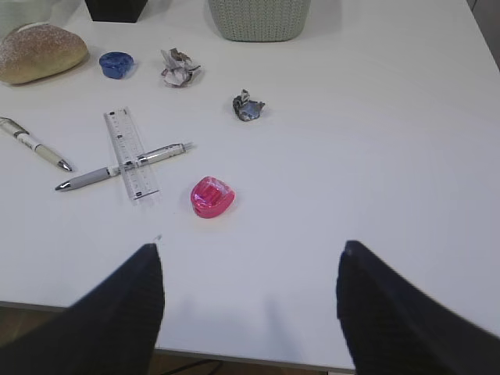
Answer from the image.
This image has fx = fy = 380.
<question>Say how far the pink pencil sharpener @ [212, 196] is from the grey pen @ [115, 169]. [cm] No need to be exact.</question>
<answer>approximately 11 centimeters</answer>
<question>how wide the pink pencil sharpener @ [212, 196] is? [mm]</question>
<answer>approximately 43 millimeters</answer>
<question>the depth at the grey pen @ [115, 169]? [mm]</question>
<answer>approximately 409 millimeters</answer>
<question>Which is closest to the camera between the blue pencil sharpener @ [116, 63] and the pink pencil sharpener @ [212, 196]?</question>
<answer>the pink pencil sharpener</answer>
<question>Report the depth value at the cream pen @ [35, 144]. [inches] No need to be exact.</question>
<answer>approximately 17 inches</answer>
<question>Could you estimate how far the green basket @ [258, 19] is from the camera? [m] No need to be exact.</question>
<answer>approximately 0.52 meters</answer>
